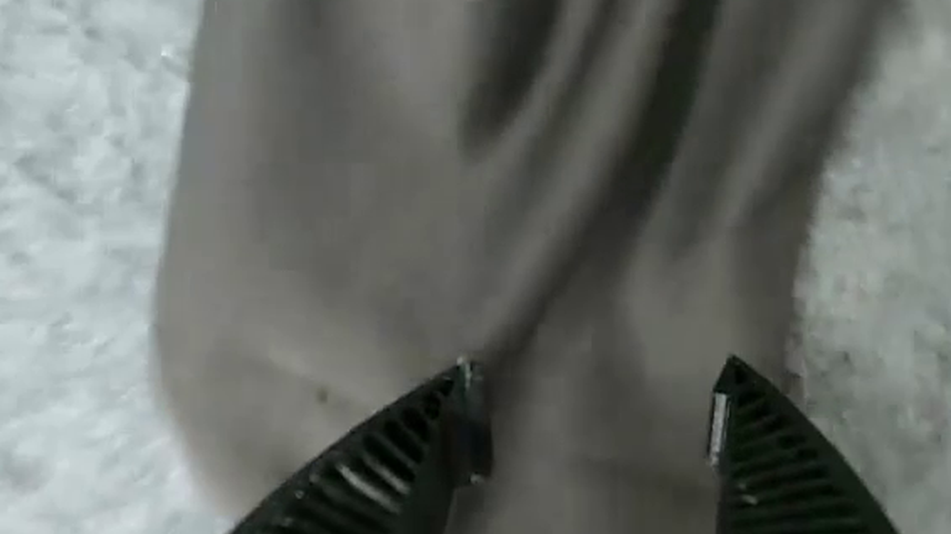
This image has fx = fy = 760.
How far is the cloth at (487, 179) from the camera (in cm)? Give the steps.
Actual size ≈ 12.9 cm
Endpoints: (192, 95), (796, 268)
Size in pixels = √((796 − 192)² + (268 − 95)²) = 628 px
Distance = focal length × actual size ÷ size in pixels = 760 × 12.9 ÷ 628 = 15.6 cm
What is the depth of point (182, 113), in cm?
16.4
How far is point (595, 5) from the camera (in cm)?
14.7
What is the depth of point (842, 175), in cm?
16.2
